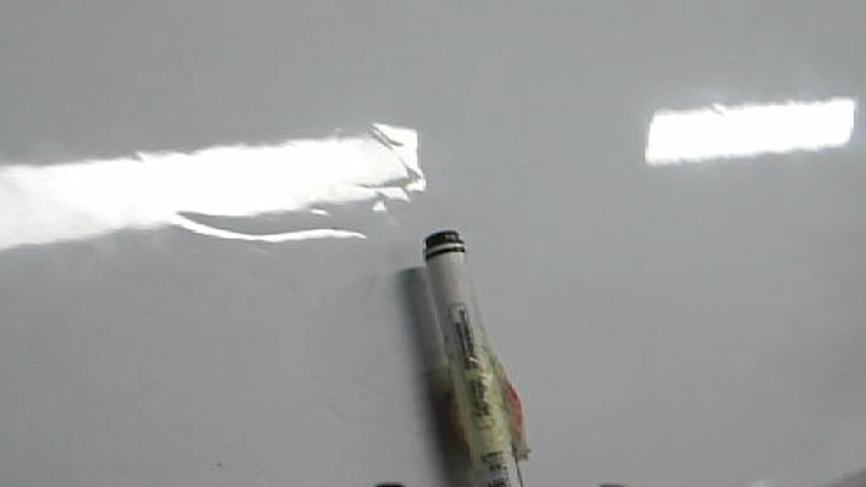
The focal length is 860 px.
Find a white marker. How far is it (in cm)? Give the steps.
Position in the image: (474, 367)
Edge pixels: (463, 433), (511, 421)
Span in the image = sqrt((511 - 463)^2 + (433 - 421)^2) = 49 px
True span ≈ 1.8 cm
Distance = focal length * true span / span in the image = 860 * 1.8 / 49 = 31.6 cm
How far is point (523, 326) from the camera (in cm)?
34.7
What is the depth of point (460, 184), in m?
0.352
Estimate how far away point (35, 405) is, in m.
0.250
